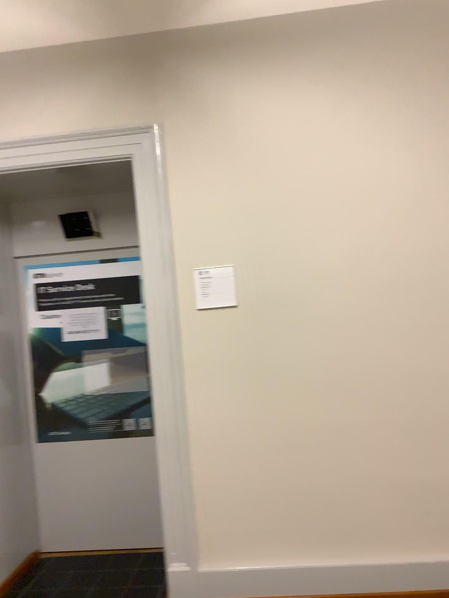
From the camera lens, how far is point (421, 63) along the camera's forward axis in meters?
2.51

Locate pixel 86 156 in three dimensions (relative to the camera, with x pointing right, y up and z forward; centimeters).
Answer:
(-71, 71, 259)

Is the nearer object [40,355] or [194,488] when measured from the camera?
[194,488]

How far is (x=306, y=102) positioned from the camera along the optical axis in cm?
256

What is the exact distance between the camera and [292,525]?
253 cm

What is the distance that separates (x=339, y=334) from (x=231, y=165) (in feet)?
3.38

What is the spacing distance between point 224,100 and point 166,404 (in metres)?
1.61

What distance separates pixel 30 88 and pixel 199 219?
3.81 ft

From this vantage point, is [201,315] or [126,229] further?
[126,229]

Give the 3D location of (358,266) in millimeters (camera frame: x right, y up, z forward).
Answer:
(681, 133, 2520)

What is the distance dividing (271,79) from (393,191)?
2.80ft

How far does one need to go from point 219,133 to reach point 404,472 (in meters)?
1.96

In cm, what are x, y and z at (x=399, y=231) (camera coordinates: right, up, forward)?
(89, 31, 251)

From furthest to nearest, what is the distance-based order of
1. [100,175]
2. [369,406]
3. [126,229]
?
[126,229] > [100,175] > [369,406]

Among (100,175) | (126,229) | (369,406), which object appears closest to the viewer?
(369,406)

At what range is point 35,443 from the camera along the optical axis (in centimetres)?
329

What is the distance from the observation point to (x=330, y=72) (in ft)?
8.36

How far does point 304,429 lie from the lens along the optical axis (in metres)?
2.53

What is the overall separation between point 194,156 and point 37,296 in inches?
59.0

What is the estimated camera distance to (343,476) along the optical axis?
2.51 metres

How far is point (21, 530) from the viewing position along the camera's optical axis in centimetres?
307

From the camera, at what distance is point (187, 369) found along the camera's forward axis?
8.49 ft

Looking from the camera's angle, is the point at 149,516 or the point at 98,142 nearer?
the point at 98,142
